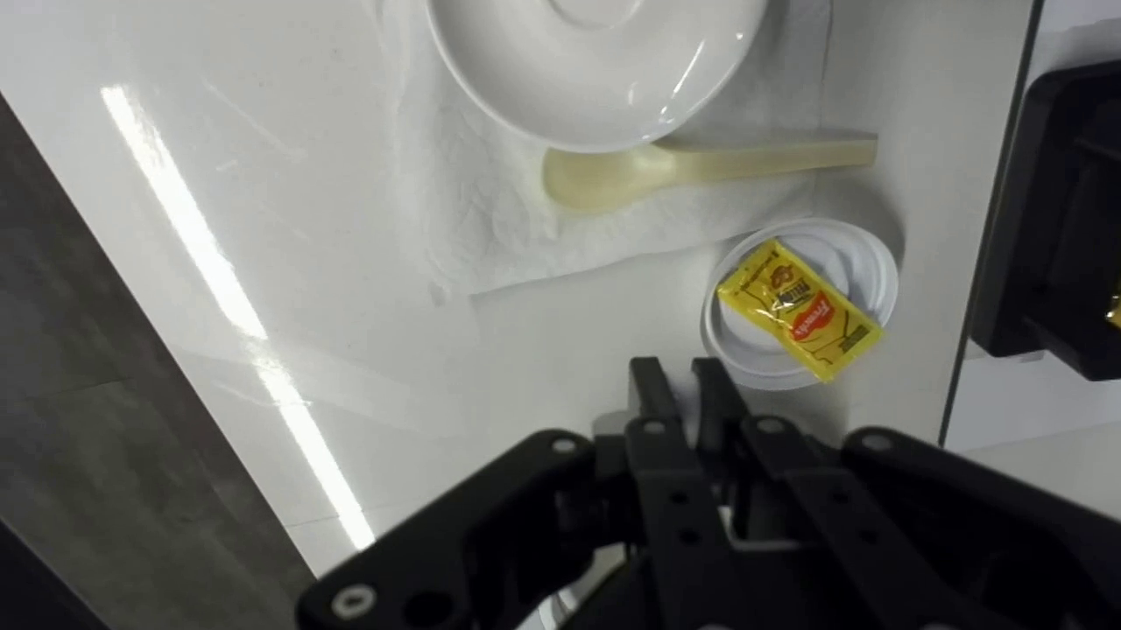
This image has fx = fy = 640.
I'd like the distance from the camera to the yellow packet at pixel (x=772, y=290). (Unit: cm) 29.9 cm.
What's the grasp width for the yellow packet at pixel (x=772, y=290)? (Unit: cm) 3.4 cm.
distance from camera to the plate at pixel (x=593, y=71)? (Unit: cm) 23.8 cm.
